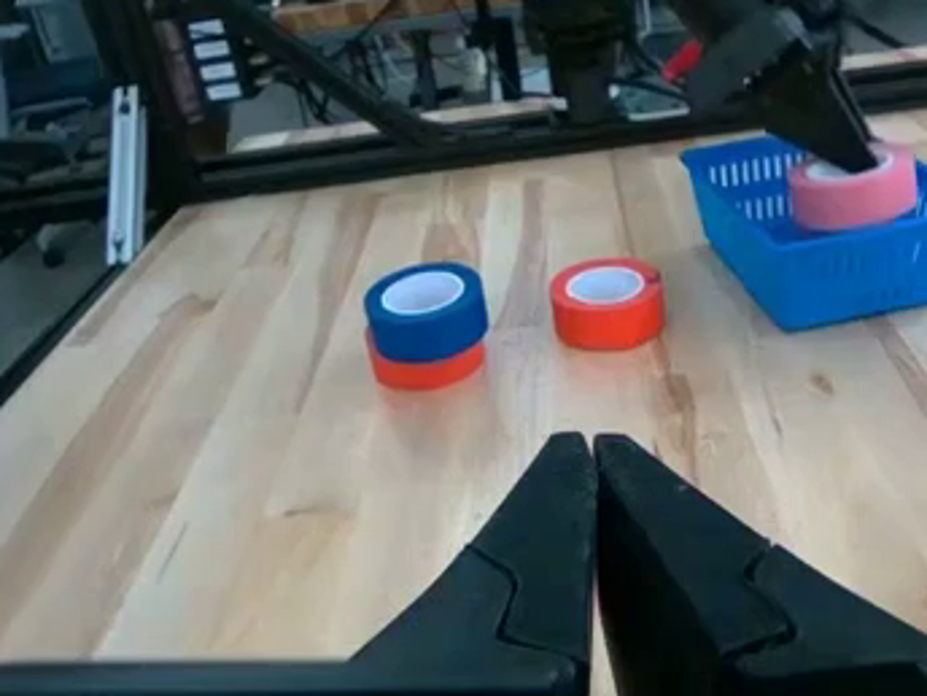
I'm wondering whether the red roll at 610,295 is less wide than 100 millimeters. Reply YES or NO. YES
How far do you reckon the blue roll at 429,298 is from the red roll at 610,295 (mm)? Roughly 96 millimeters.
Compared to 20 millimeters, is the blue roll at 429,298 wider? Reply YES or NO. YES
